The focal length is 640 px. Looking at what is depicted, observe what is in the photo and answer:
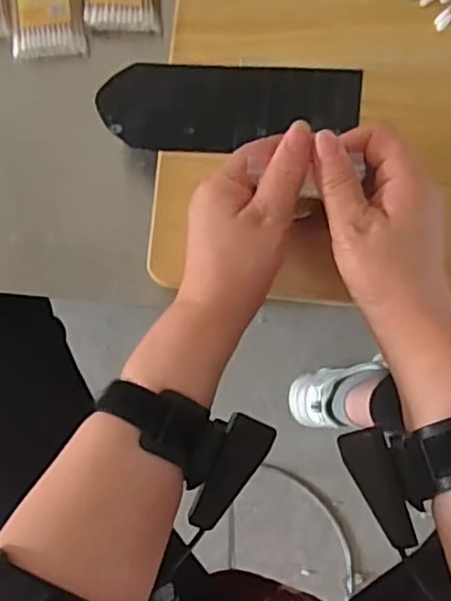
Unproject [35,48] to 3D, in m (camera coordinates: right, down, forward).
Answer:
(-0.145, -0.189, 0.498)

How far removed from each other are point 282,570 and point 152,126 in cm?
70.7

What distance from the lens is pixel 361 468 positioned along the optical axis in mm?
367

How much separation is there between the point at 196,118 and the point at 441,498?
294 mm

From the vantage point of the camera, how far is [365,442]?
1.203 feet

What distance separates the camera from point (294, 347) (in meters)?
0.94

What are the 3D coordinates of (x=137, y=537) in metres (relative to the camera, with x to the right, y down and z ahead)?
(-0.045, 0.122, 0.316)

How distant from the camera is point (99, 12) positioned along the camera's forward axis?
49.9 cm

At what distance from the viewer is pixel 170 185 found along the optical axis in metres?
0.46

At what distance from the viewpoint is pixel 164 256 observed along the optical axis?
0.45 meters

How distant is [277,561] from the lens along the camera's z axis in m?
0.92

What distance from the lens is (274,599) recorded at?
510mm

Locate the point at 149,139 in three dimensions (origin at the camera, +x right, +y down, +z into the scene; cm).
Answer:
(-5.4, -11.1, 45.8)

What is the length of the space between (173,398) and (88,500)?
0.224ft

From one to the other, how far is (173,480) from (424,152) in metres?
0.28

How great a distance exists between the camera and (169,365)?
0.34 metres

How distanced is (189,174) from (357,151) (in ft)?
0.41
